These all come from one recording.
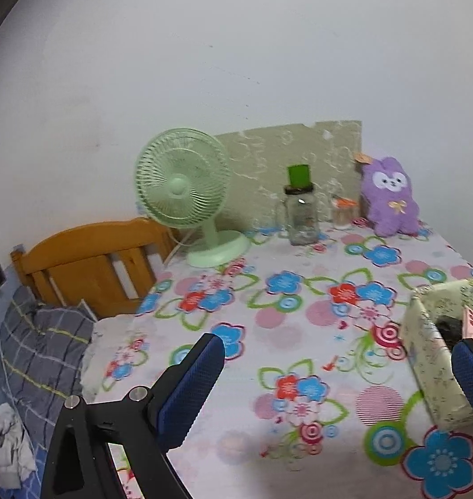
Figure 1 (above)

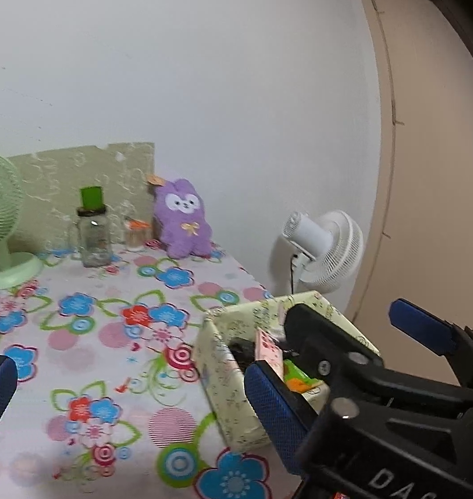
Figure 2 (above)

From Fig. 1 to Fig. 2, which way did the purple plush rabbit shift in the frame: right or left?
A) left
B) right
A
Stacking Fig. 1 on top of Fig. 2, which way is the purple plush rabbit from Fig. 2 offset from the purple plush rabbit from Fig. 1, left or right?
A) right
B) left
B
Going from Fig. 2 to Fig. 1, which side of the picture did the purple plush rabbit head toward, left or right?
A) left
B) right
B
